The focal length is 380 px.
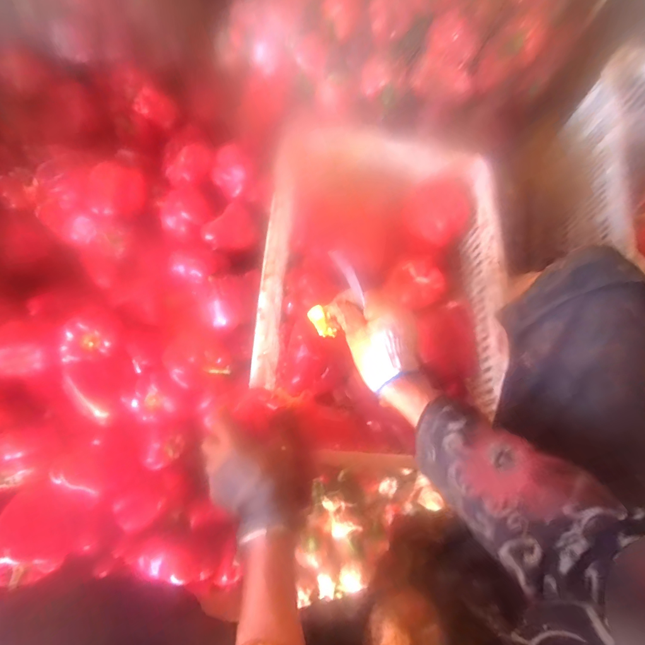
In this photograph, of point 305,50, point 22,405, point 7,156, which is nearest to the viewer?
point 22,405

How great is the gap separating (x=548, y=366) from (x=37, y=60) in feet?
3.879

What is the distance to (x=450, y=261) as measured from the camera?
0.778 meters

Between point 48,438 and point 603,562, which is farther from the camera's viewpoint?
point 48,438

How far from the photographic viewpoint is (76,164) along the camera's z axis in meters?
0.790

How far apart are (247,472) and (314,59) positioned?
2.566ft

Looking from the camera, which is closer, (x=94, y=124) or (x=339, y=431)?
(x=339, y=431)

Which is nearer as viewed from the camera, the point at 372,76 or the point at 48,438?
the point at 48,438

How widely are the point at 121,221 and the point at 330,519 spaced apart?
27.13 inches

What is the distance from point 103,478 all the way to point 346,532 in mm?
417

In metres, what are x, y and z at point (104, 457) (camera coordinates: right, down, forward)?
(-0.367, 0.228, 0.642)

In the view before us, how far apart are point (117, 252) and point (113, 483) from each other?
0.424 meters

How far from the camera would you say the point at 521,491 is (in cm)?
30.8

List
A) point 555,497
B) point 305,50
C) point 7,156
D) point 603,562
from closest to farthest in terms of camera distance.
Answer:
1. point 603,562
2. point 555,497
3. point 305,50
4. point 7,156

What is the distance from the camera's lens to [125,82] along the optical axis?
94.0 cm

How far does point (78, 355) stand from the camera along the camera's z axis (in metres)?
0.604

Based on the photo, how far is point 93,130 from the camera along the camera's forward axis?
91.2 cm

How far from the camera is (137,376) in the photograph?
64.2cm

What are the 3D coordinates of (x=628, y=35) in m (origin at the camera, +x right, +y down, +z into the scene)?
(0.870, -0.816, 1.085)

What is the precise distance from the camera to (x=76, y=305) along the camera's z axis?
0.738 meters

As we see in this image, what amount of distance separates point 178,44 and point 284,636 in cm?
129.7

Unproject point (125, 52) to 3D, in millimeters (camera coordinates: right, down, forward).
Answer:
(-482, -663, 935)

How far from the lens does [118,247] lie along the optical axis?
74.7cm
